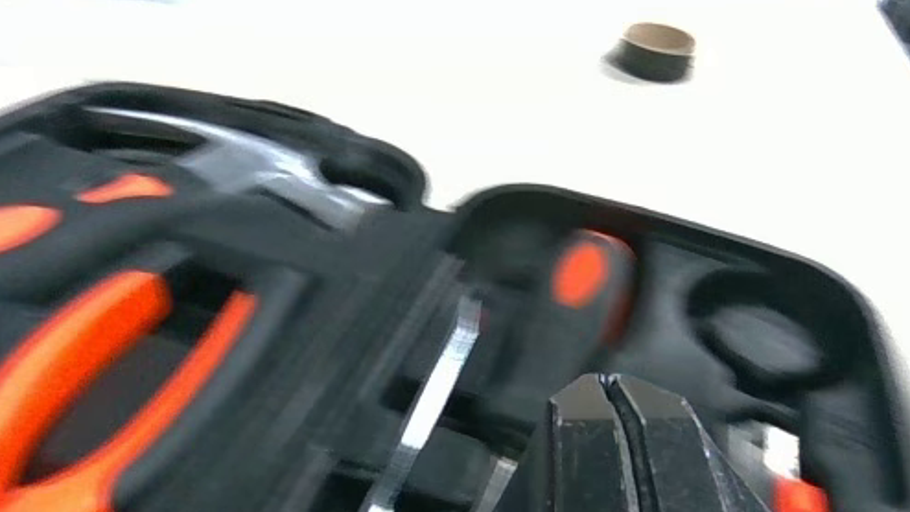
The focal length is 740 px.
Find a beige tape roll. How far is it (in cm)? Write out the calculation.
Position in the image: (651, 50)
Edge pixels: (617, 46), (692, 58)
Size in pixels = √((692 - 617)² + (58 - 46)²) = 76 px
Real size ≈ 4.2 cm
Distance = focal length · real size / size in pixels = 740 · 4.2 / 76 = 40.9 cm
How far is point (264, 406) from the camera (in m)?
0.158
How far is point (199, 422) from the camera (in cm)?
15.3
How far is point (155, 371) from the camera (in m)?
0.167
